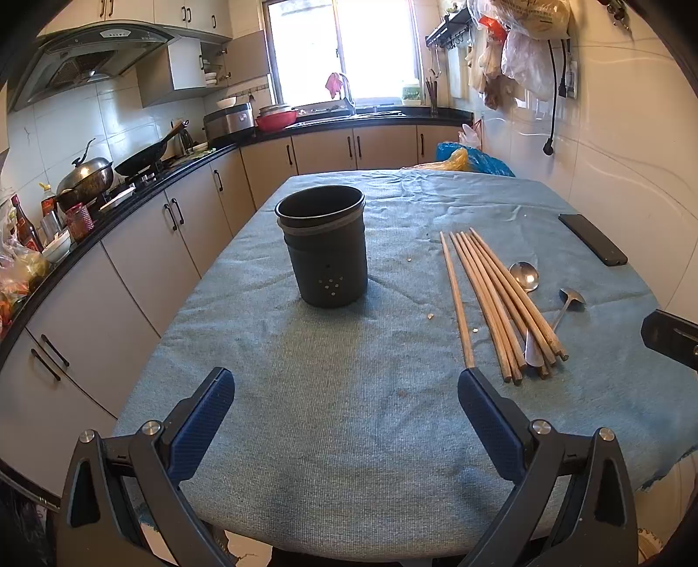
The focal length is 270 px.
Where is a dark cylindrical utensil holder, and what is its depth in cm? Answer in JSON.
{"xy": [321, 221], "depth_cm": 21.0}
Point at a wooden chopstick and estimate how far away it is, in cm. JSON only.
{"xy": [490, 319], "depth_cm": 23.0}
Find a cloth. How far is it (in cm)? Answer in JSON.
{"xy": [345, 447], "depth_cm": 16.1}
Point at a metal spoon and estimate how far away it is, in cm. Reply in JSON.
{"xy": [524, 272], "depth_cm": 26.5}
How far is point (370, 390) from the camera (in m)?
0.196
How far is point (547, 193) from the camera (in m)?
0.498
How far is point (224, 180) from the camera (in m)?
1.335
